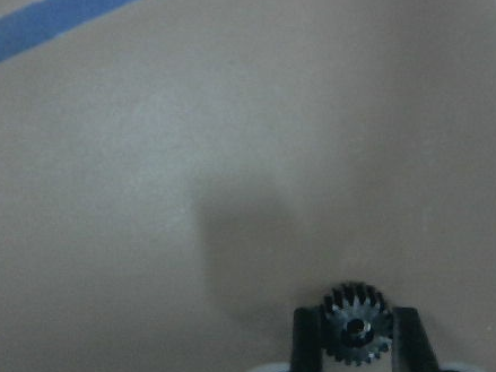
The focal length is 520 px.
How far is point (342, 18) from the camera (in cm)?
14.5
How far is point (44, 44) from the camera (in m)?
0.142
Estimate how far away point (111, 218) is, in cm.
15.3
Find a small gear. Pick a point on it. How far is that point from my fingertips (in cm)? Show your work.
Where the fingertips would meet: at (355, 340), depth ≈ 16.0 cm
Small gear: at (358, 317), depth ≈ 15.4 cm
Forward = object depth - fingertip depth = 15.4 - 16.0 = -0.6 cm
Right of the fingertips ≈ 0.0 cm
Down from the fingertips ≈ -0.9 cm
Straight-line distance = sqrt(forward^2 + right^2 + down^2) = sqrt((-0.6)^2 + 0.0^2 + (-0.9)^2) = 1.1 cm
